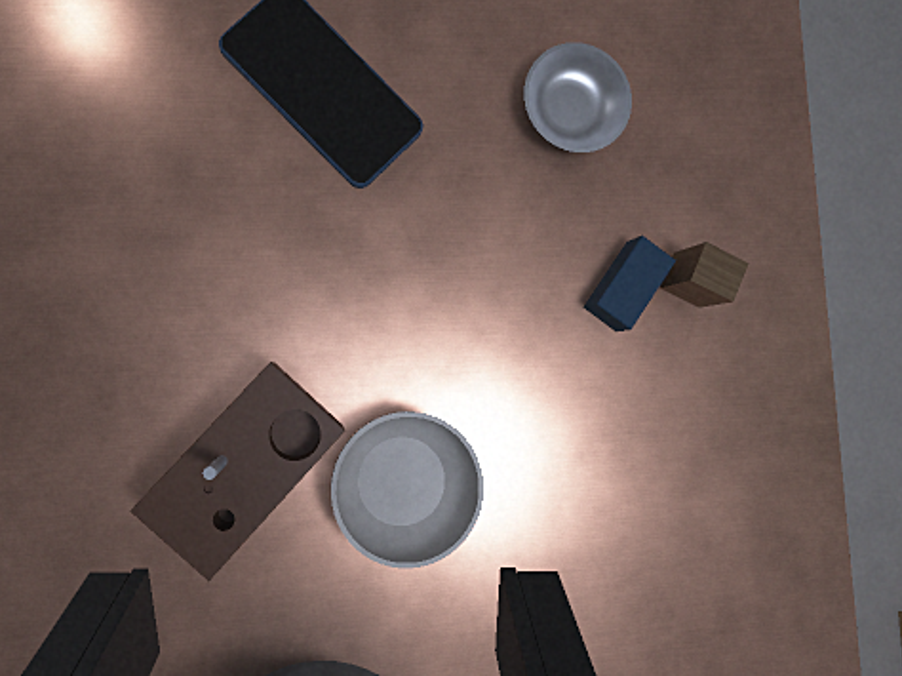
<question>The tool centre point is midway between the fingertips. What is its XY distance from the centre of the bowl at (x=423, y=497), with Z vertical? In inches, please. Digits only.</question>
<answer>2.9</answer>
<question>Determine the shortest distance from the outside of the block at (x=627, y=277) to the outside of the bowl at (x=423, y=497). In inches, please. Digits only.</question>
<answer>5.4</answer>
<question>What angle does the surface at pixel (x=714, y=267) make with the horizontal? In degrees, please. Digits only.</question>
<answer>0</answer>
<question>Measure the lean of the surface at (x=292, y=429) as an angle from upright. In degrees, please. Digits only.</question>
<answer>90</answer>
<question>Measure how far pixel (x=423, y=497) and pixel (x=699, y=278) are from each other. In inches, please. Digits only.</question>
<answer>9.8</answer>
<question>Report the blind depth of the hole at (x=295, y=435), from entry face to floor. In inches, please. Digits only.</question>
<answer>0.9</answer>
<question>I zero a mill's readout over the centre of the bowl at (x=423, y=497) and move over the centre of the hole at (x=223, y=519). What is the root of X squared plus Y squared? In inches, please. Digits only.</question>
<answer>4.6</answer>
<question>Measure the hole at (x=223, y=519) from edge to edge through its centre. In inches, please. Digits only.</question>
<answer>0.5</answer>
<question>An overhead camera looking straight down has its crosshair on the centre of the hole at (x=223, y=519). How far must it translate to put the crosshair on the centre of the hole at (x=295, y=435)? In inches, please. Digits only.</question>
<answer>2.6</answer>
